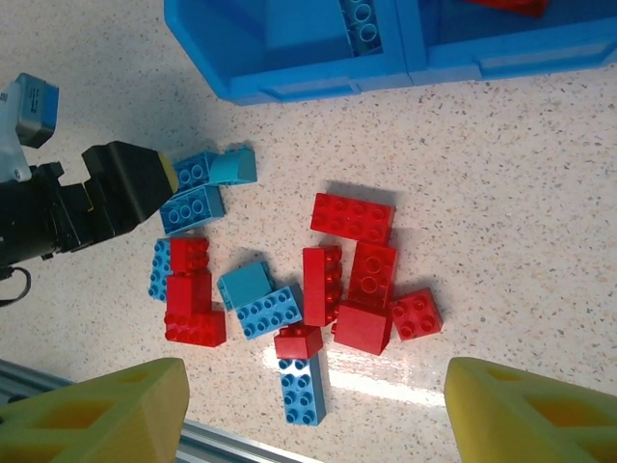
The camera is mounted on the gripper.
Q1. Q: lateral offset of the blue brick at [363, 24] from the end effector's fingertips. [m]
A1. The side offset from the fingertips to the blue brick at [363, 24] works out to 0.038 m to the right.

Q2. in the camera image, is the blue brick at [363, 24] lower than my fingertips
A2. No.

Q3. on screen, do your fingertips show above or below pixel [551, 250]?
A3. In the image, the fingertips are below pixel [551, 250].

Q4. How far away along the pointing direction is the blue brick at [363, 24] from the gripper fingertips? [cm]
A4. Along where the gripper points, the separation between its tips and the blue brick at [363, 24] is 25.8 cm.

